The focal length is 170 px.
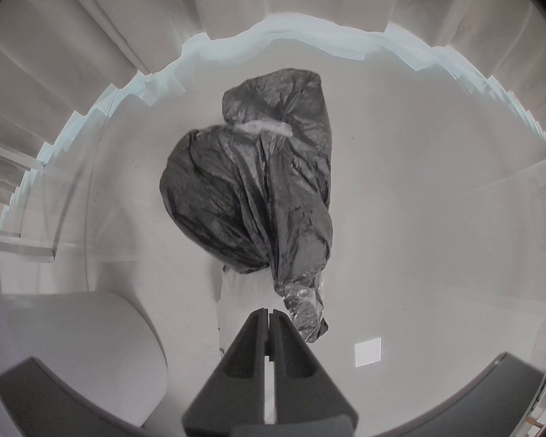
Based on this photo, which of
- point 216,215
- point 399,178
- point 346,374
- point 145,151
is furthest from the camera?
point 145,151

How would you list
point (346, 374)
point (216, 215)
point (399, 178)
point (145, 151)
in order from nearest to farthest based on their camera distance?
point (216, 215) < point (346, 374) < point (399, 178) < point (145, 151)

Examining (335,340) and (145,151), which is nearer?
(335,340)

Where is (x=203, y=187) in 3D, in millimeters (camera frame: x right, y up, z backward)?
(-29, 13, -68)

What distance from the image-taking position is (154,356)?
142 mm

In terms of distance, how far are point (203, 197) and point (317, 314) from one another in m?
0.09

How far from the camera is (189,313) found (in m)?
0.16

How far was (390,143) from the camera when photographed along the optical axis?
181 millimetres

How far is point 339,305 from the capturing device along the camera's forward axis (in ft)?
0.50

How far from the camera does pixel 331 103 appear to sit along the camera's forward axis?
0.644 ft

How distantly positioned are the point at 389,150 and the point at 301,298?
7.92 inches

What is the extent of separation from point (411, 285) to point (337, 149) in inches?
6.75

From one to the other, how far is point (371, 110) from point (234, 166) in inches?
8.99

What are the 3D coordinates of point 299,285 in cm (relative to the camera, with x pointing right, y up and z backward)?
(1.4, -3.4, -8.5)

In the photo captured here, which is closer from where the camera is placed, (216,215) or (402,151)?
(216,215)

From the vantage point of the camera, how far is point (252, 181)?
7.0 cm

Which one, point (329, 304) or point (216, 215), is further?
point (329, 304)

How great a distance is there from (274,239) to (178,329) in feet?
0.59

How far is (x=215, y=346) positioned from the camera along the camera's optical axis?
0.15 m

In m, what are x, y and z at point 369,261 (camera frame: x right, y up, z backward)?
(0.098, -0.043, -0.158)

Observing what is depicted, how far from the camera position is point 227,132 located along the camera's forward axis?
0.222 ft

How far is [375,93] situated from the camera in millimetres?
198

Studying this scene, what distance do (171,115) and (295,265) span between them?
0.28 metres
